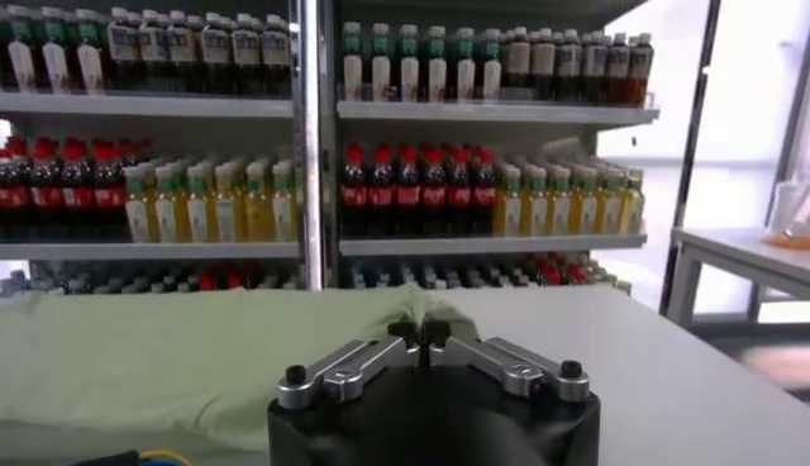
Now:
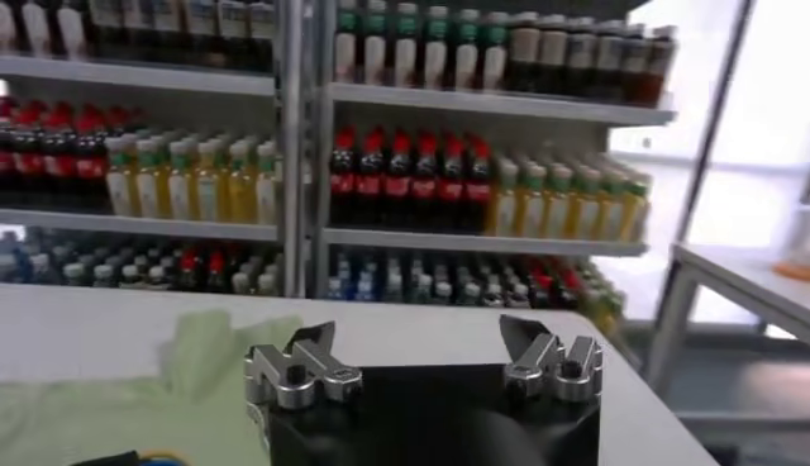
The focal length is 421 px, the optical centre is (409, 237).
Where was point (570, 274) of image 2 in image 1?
[576, 269]
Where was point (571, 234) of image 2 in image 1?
[575, 230]
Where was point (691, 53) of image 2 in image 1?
[661, 61]
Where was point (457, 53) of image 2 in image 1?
[457, 68]
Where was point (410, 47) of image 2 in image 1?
[414, 65]
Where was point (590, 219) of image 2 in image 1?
[591, 215]
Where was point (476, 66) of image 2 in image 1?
[475, 79]
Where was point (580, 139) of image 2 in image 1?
[573, 142]
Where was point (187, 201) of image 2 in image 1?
[206, 224]
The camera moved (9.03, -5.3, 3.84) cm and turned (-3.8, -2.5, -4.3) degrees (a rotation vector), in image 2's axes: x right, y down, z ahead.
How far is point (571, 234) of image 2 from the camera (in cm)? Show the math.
Same point in image 1: (575, 230)
Lens distortion: small
Without the rotation = (575, 230) rotated by (3.8, 2.5, 4.3) degrees = (598, 215)
Shift in x = 598 - 571 = 27 px
Pixels from centre = 598 - 409 = 189 px
Depth = (focal length * move right - pixels from centre * move ahead) / shift = (421 * 9.03 - 189 * 3.84) / 27 = (3801.63 - 725.76) / 27 = 3075.87 / 27 = 113.9 cm
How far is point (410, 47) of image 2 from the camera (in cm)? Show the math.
Same point in image 1: (414, 65)
Lens distortion: small
Without the rotation = (414, 65) rotated by (3.8, 2.5, 4.3) degrees = (447, 33)
Shift in x = 447 - 410 = 37 px
Pixels from centre = 447 - 409 = 38 px
Depth = (focal length * move right - pixels from centre * move ahead) / shift = (421 * 9.03 - 38 * 3.84) / 37 = (3801.63 - 145.92) / 37 = 3655.71 / 37 = 98.8 cm
